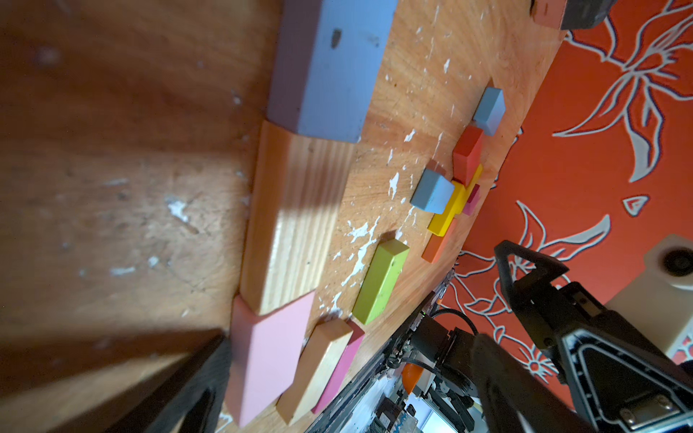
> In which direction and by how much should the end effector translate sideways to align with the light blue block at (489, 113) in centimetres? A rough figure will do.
About 13 cm to the right, I think.
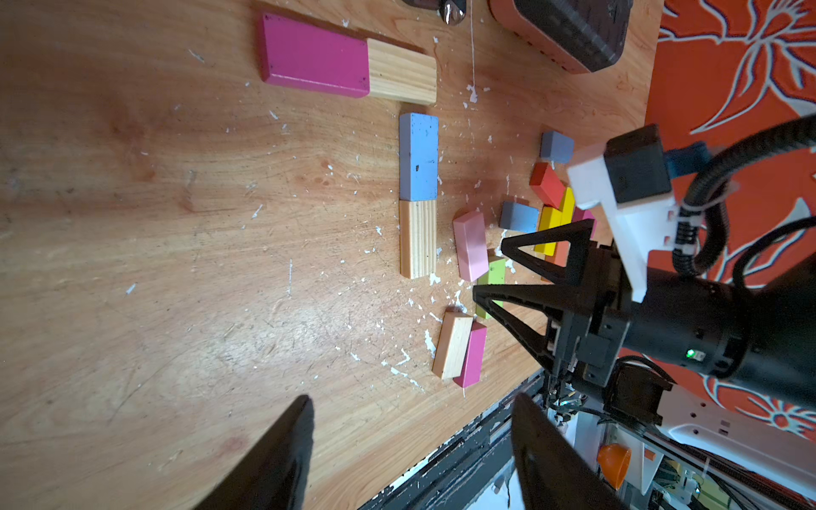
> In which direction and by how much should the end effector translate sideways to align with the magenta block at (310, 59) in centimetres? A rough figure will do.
About 6 cm to the left, I think.
